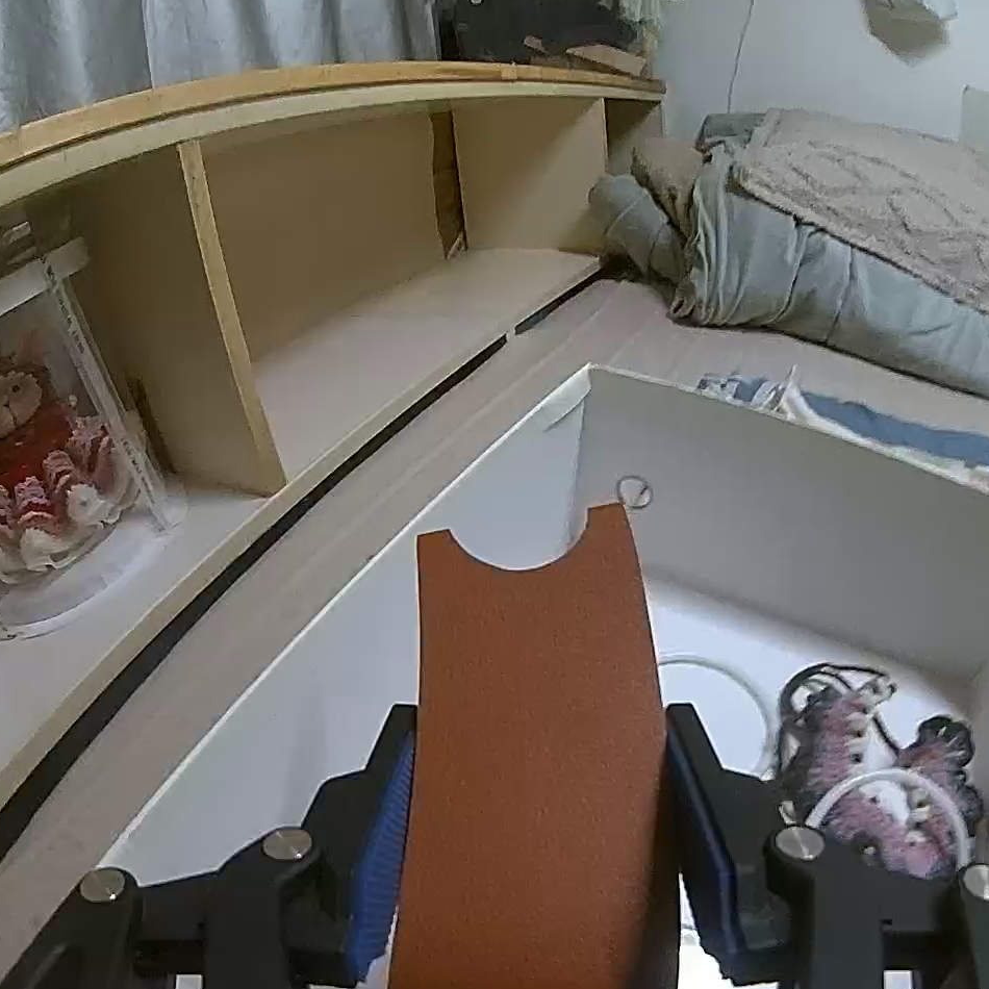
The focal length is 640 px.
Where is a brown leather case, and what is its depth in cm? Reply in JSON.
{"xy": [533, 943], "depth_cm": 8.2}
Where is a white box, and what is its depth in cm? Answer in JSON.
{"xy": [788, 544], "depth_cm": 30.6}
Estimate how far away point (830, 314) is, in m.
0.652
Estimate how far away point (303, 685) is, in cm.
16.1
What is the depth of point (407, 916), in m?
0.084
